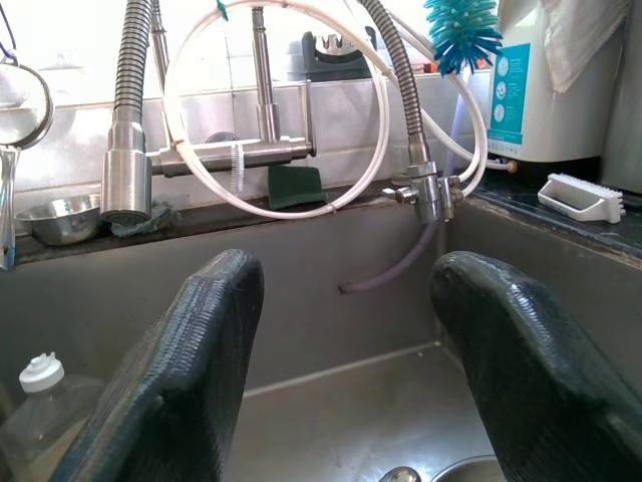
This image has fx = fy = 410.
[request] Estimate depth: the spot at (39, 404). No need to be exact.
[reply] 32 centimetres, roughly.
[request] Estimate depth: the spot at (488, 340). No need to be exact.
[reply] 8 centimetres, roughly.
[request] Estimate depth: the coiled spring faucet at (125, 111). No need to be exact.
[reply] 21 centimetres, roughly.
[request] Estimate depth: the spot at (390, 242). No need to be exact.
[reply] 48 centimetres, roughly.
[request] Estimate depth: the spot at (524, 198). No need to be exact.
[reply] 41 centimetres, roughly.
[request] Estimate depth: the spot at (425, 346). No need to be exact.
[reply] 55 centimetres, roughly.
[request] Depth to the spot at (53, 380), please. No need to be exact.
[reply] Approximately 32 centimetres.
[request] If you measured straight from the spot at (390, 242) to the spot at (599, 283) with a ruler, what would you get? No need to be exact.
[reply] About 22 centimetres.
